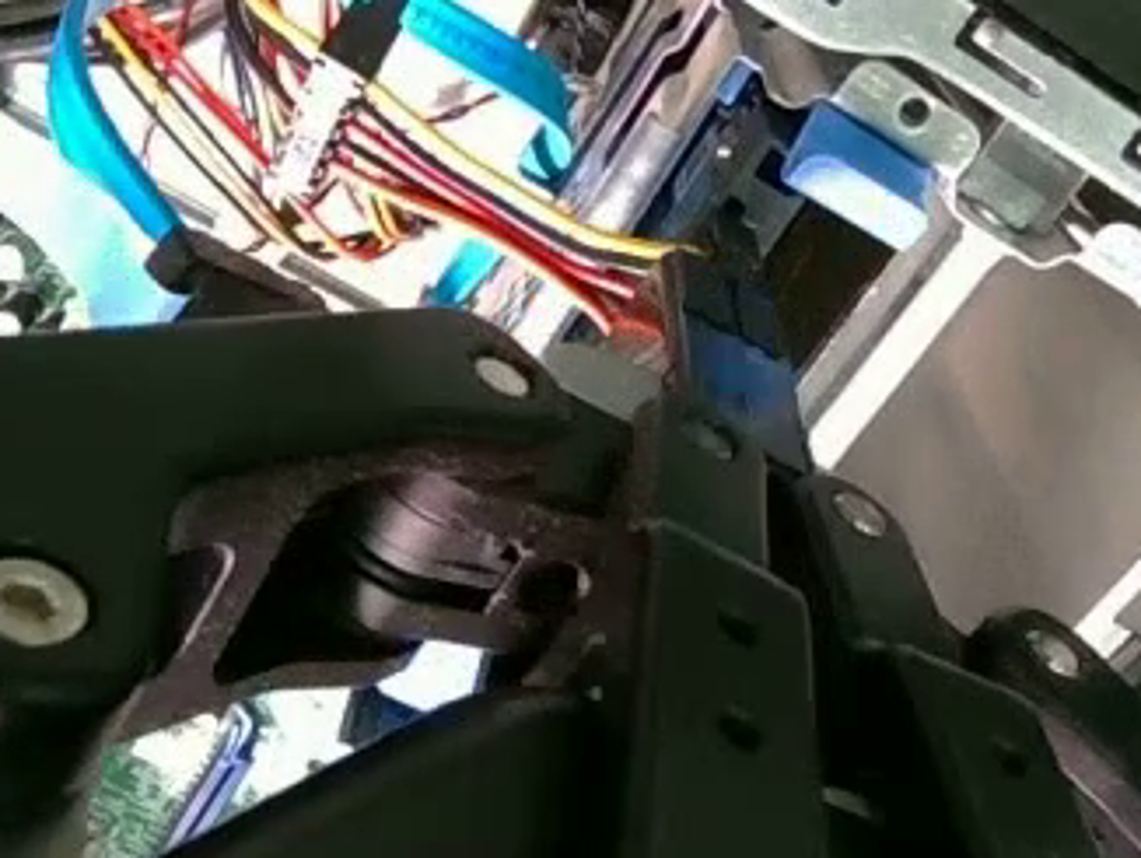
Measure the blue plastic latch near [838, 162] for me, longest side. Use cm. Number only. 1.7
